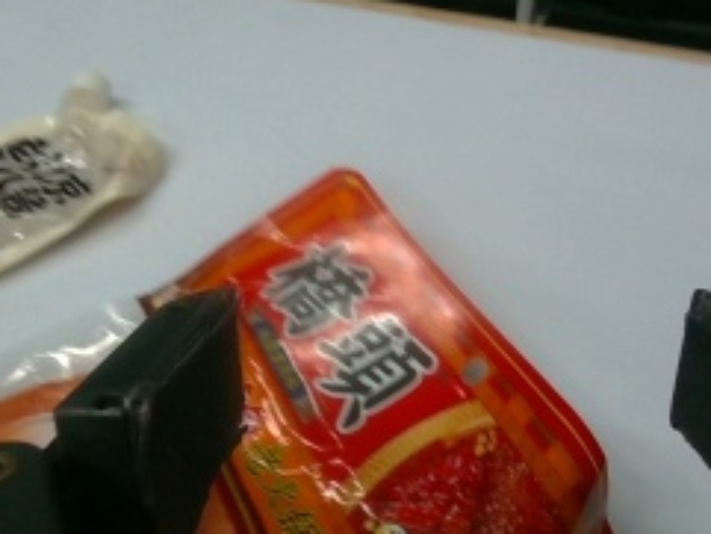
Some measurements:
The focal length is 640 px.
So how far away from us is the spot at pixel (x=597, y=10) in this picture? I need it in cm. 174.0 centimeters
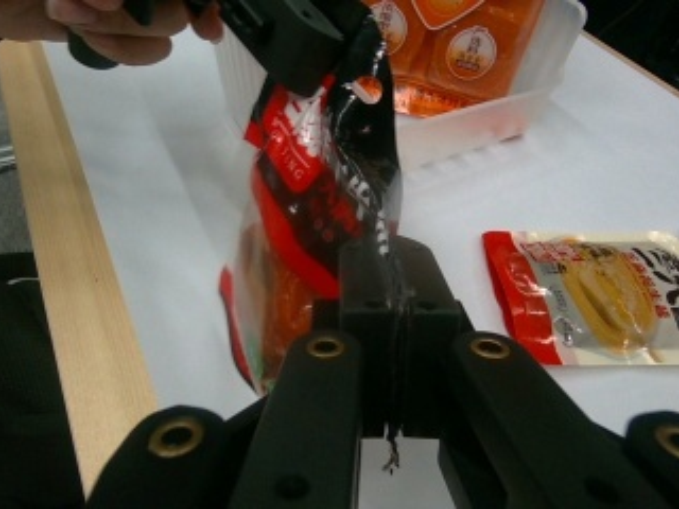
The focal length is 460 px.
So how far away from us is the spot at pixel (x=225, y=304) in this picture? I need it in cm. 24.2 centimeters
